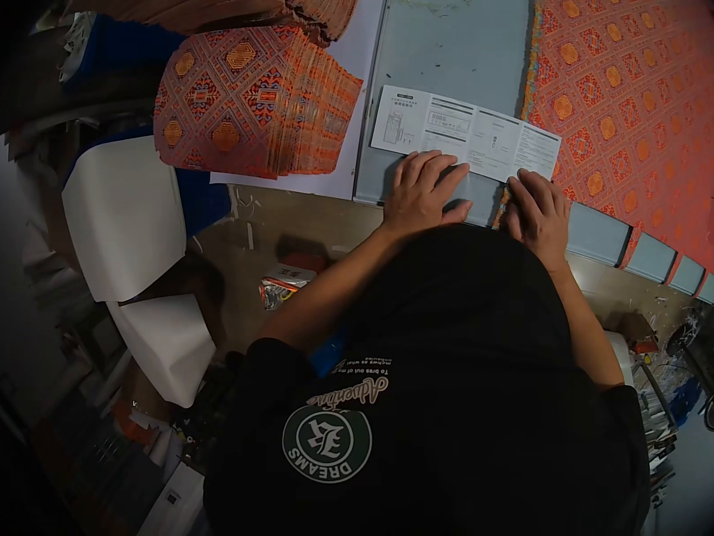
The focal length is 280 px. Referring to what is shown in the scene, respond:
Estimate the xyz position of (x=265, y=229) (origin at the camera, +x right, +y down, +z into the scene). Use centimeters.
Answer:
(-54.1, -22.3, 155.2)

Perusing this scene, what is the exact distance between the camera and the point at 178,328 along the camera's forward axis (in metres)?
1.324

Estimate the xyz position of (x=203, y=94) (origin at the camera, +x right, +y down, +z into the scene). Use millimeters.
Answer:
(-180, -193, 228)

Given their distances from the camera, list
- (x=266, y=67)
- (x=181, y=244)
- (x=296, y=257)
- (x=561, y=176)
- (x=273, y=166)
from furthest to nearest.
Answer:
(x=296, y=257)
(x=181, y=244)
(x=561, y=176)
(x=273, y=166)
(x=266, y=67)

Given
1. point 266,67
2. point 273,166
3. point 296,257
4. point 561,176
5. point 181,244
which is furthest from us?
point 296,257

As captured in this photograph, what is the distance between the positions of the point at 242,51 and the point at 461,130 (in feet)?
1.005

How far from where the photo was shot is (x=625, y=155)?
0.257 meters

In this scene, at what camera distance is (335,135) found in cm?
37.5

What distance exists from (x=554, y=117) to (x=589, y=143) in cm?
7.6

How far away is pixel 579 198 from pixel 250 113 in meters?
0.471

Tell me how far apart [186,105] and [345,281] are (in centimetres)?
31.5

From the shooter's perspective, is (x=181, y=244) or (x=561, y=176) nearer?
(x=561, y=176)

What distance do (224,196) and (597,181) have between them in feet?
5.779

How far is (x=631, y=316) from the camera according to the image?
3.624ft

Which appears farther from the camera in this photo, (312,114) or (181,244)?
(181,244)

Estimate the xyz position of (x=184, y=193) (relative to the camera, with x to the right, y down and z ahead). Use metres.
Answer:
(-1.148, -0.480, 1.506)

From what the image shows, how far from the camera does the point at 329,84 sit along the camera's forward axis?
28.8 cm

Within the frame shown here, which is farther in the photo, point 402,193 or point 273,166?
point 402,193

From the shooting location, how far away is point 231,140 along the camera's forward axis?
0.247m

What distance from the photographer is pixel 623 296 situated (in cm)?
107.8

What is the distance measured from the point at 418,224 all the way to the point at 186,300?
1.619 m

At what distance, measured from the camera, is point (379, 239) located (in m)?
0.397

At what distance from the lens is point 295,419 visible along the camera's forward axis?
0.597ft
